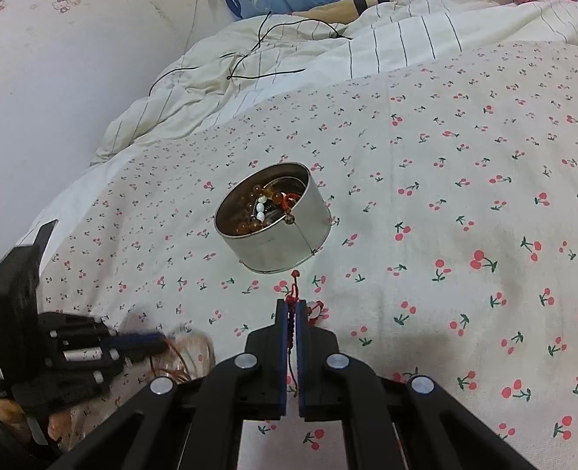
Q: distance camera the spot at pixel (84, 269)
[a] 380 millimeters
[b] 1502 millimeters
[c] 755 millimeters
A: a
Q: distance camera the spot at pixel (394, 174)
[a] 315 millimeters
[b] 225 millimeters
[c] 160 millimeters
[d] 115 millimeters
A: b
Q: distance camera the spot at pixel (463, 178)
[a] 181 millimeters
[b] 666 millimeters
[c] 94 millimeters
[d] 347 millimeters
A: a
